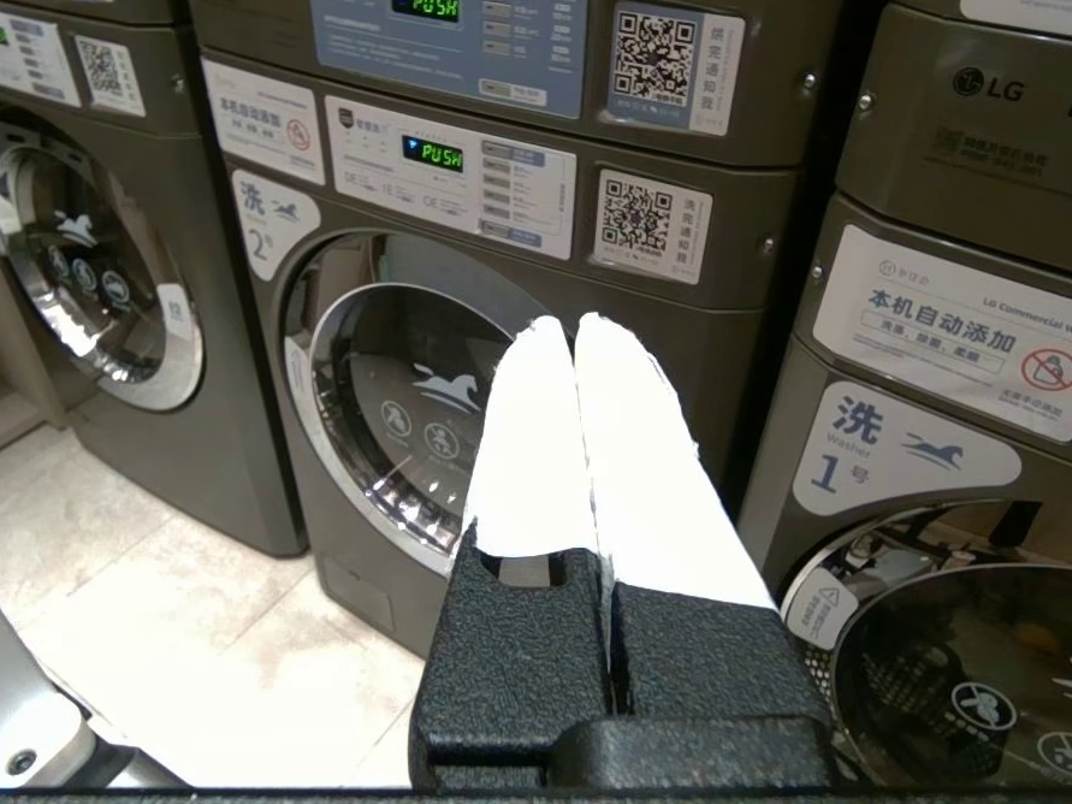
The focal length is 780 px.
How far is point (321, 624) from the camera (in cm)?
142.9
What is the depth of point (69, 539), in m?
1.57
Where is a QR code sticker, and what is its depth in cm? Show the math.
Position in the image: (656, 37)
Endpoints: (615, 53), (694, 63)
Span in pixels = sqrt((694 - 615)^2 + (63 - 53)^2) = 80 px
Physical span: about 6.1 cm
Depth = focal length * physical span / span in pixels = 780 * 6.1 / 80 = 59.5 cm
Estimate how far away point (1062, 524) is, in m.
0.59
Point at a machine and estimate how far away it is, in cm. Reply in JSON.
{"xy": [57, 92], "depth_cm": 104.1}
